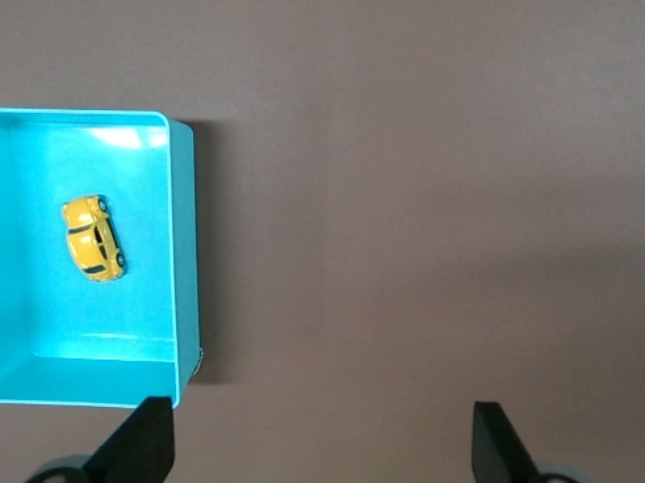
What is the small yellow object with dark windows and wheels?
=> A toy car
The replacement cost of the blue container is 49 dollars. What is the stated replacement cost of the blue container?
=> The replacement cost of the blue container is 49 dollars.
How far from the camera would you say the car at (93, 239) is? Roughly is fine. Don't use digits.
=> sixty-one centimetres
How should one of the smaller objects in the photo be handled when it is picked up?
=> Grip it gently by its sides
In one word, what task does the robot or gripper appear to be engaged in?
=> Manipulation
